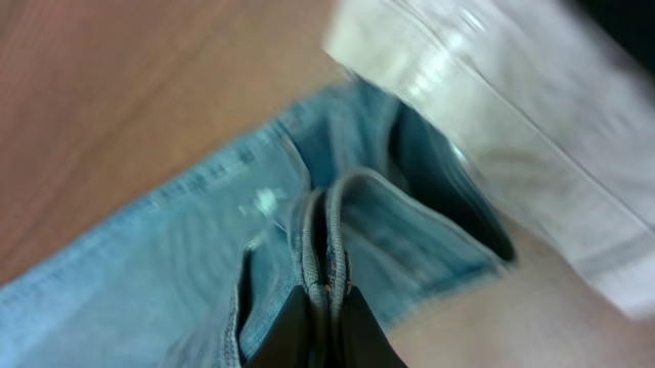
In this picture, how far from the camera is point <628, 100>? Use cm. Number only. 14.3
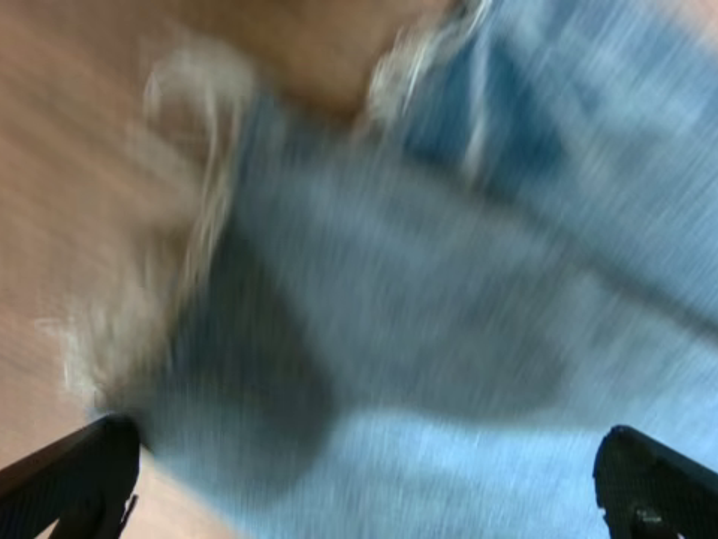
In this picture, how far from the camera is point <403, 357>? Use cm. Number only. 12.5
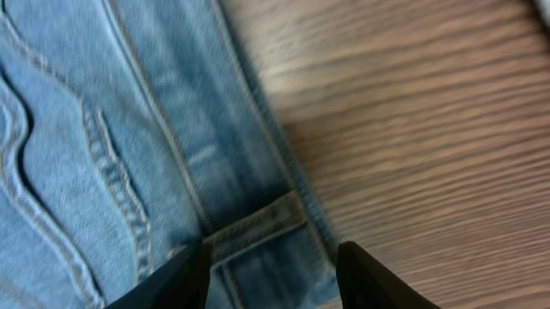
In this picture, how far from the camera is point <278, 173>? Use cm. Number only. 16.0
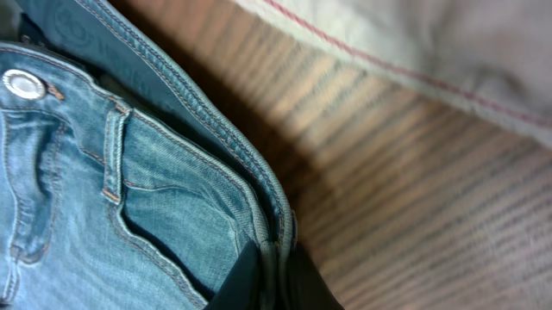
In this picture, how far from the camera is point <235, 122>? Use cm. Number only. 12.8
